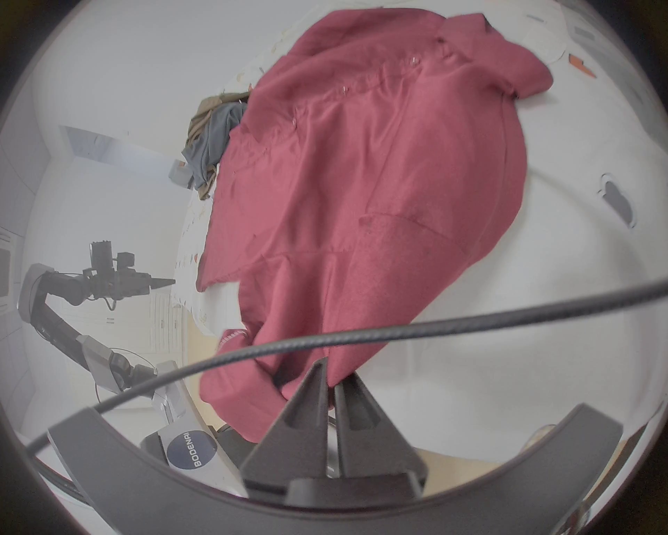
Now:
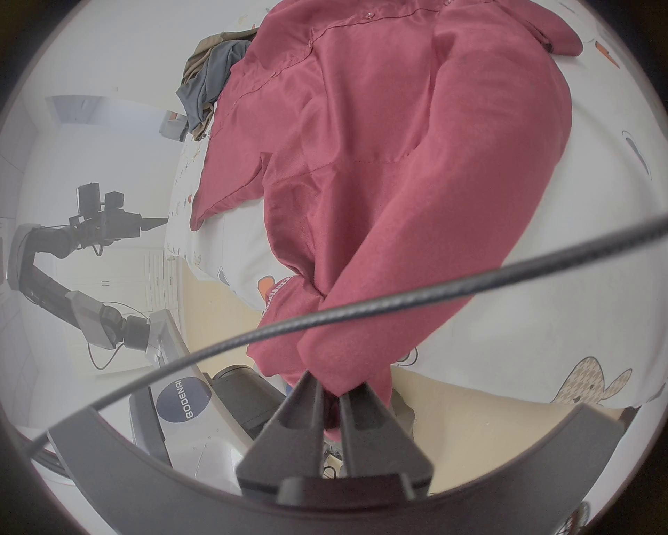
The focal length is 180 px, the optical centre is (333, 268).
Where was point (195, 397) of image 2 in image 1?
[202, 448]
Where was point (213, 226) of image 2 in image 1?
[217, 292]
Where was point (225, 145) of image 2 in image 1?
[226, 217]
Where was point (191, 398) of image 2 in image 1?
[199, 449]
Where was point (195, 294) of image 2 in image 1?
[200, 340]
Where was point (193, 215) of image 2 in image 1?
[199, 278]
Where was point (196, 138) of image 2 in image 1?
[201, 197]
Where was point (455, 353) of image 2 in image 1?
[419, 424]
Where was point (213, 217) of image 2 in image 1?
[217, 284]
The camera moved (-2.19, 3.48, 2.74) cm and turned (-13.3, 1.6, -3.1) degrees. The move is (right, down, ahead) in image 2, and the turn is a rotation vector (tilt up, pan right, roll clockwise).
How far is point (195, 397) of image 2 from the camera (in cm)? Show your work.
Match in image 1: (202, 448)
Lens distortion: too large to triangulate
Estimated depth ≈ 15.9 cm
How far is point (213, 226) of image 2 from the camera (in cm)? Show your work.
Match in image 1: (217, 292)
Lens distortion: too large to triangulate
Estimated depth ≈ 29.2 cm
